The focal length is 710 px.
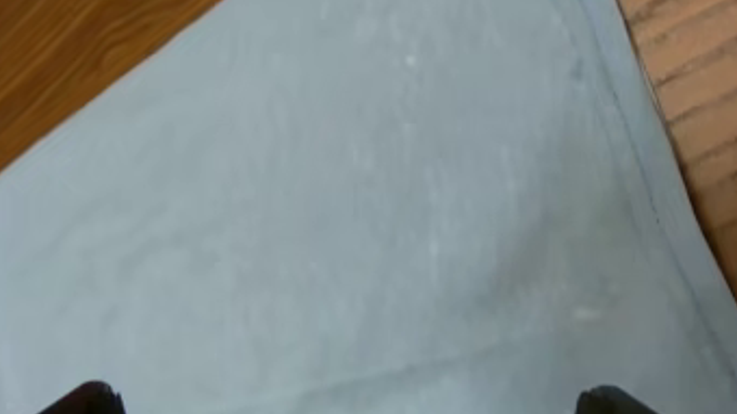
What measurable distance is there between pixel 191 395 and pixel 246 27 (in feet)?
0.49

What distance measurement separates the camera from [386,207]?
0.23 m

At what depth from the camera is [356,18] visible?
0.23 metres

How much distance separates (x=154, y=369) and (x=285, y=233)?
0.302 feet

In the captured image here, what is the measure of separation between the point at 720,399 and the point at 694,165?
6.4cm

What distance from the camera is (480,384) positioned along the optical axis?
0.744 feet

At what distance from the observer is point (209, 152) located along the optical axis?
10.53 inches

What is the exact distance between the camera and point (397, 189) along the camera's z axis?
23.2 centimetres

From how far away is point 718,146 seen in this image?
187 mm

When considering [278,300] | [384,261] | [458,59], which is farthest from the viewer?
[278,300]

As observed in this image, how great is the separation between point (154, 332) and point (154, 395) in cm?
2.7

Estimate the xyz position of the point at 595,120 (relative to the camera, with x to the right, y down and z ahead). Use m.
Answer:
(0.064, -0.025, 0.200)

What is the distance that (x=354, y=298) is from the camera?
0.803 ft

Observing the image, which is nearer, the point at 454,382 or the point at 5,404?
the point at 454,382

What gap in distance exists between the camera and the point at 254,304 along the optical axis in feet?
0.87

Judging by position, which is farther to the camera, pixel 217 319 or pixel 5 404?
pixel 5 404

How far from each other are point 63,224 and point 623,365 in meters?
0.24

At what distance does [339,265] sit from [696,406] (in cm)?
11.6

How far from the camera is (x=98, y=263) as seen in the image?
11.97 inches

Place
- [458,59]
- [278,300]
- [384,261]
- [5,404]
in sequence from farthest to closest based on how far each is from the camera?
[5,404]
[278,300]
[384,261]
[458,59]

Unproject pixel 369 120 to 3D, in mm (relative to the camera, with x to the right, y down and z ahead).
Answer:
(0, -29, 234)

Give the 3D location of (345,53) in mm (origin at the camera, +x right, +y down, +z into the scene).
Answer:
(-8, -52, 235)
